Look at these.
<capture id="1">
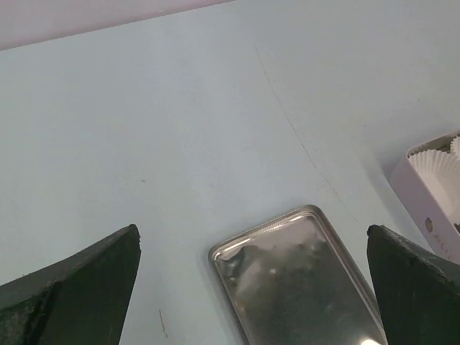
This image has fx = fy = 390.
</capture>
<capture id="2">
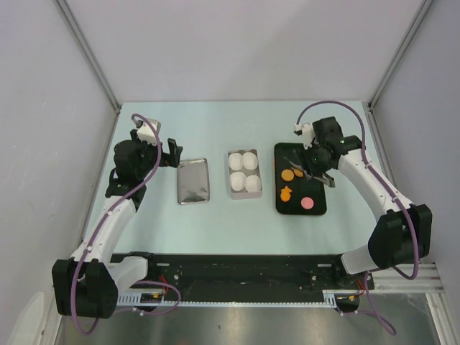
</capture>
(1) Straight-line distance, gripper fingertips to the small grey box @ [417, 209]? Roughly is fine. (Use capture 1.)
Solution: About 280 mm straight-line.
